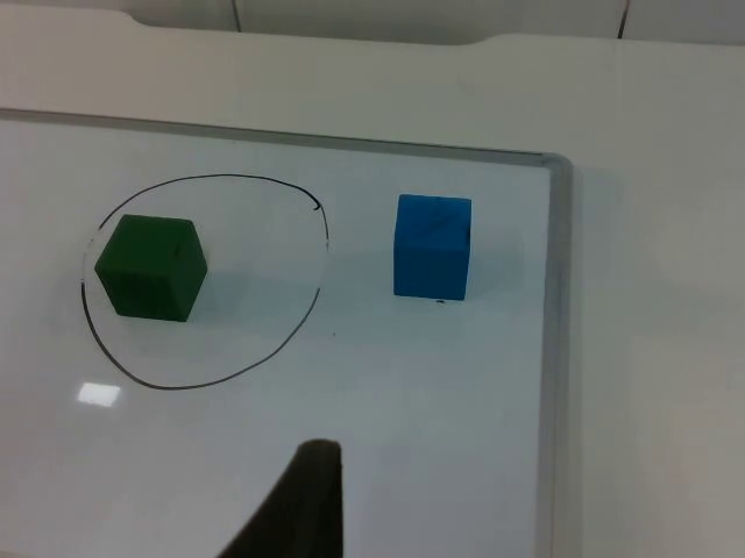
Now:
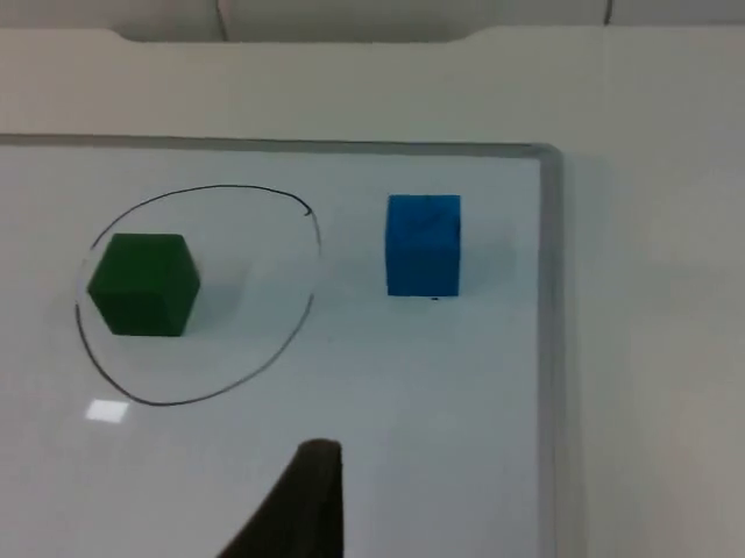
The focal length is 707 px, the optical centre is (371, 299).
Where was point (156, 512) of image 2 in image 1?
[154, 495]
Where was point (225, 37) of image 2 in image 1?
[238, 27]
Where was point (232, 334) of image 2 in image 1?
[237, 323]
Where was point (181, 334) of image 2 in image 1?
[186, 319]
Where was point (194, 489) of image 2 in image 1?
[194, 475]
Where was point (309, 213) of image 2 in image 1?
[318, 208]
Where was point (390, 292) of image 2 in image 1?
[397, 292]
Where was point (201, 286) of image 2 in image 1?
[208, 273]
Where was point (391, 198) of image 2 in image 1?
[402, 197]
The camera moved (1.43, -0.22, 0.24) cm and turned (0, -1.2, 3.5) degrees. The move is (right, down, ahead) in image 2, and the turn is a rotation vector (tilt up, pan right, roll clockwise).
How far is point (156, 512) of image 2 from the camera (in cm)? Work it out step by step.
Match in image 1: (154, 495)
Lens distortion: small
Without the rotation = (154, 495) rotated by (0, 1.2, -3.5) degrees = (182, 506)
Shift in x = 182 − 156 = 26 px
Pixels from centre = 182 − 371 = -189 px
Depth = (focal length × move right − pixels from centre × move ahead) ÷ shift = (707 × 1.43 − (-189) × 0.24) ÷ 26 = (1011.01 − (-45.36)) ÷ 26 = 1056.37 ÷ 26 = 40.6 cm
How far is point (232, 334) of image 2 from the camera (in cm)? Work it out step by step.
Match in image 1: (237, 323)
Lens distortion: small
Without the rotation = (237, 323) rotated by (0, 1.2, -3.5) degrees = (254, 331)
Shift in x = 254 − 232 = 22 px
Pixels from centre = 254 − 371 = -117 px
Depth = (focal length × move right − pixels from centre × move ahead) ÷ shift = (707 × 1.43 − (-117) × 0.24) ÷ 22 = (1011.01 − (-28.08)) ÷ 22 = 1039.09 ÷ 22 = 47.2 cm
